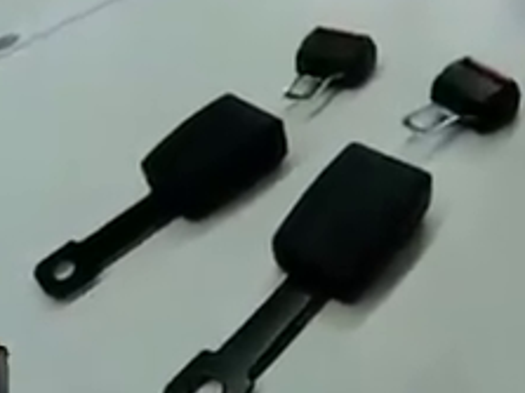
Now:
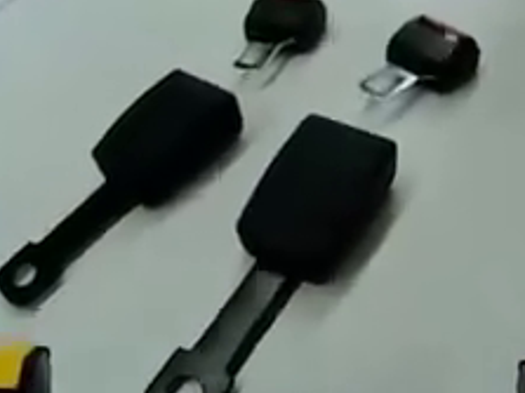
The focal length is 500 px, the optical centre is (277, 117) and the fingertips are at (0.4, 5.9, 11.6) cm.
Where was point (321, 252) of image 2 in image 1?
[351, 273]
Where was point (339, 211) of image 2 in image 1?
[372, 235]
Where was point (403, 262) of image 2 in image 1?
[433, 286]
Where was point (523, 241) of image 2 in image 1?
out of view
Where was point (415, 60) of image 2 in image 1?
[458, 99]
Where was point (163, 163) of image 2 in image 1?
[207, 179]
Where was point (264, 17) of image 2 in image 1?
[316, 52]
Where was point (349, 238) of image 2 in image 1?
[379, 261]
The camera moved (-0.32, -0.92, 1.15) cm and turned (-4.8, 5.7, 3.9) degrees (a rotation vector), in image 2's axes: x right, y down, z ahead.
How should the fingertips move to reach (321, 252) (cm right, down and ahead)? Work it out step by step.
Match in image 1: (351, 273)
Lens distortion: small
Corrected for the turn = (351, 273) rotated by (4.8, -5.7, -3.9) degrees = (308, 223)
Disparity in y = 223 − 252 = -29 px
Pixels from centre = 223 − 117 = 106 px
Depth = (focal length × move down − pixels from centre × move ahead) ÷ disparity = (500 × (-0.92) − 106 × 1.15) ÷ (-29) = (-460 − 121.9) ÷ (-29) = -581.9 ÷ (-29) = 20.1 cm
Right of the camera ≈ 1.8 cm
Down from the camera ≈ 5.6 cm
From the fingertips = (right, down, depth) − fingertips = (1.8, 5.6, 20.1) − (0.4, 5.9, 11.6) = (1.4, -0.3, 8.5) cm
Between the fingers? no
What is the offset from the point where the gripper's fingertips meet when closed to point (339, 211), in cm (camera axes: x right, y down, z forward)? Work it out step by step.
Match in image 1: (372, 235)
Lens distortion: small
Corrected for the turn = (372, 235) rotated by (4.8, -5.7, -3.9) degrees = (326, 185)
Disparity in y = 185 − 211 = -26 px
Pixels from centre = 185 − 117 = 68 px
Depth = (focal length × move down − pixels from centre × move ahead) ÷ disparity = (500 × (-0.92) − 68 × 1.15) ÷ (-26) = (-460 − 78.2) ÷ (-26) = -538.2 ÷ (-26) = 20.7 cm
Right of the camera = (x − centre x) × depth ÷ focal length = (339 − 277) × 20.7 ÷ 500 = 2.6 cm
Down from the camera = (y − centre y) × depth ÷ focal length = (211 − 117) × 20.7 ÷ 500 = 3.9 cm
From the fingertips = (right, down, depth) − fingertips = (2.6, 3.9, 20.7) − (0.4, 5.9, 11.6) = (2.2, -2.0, 9.1) cm
Between the fingers? no
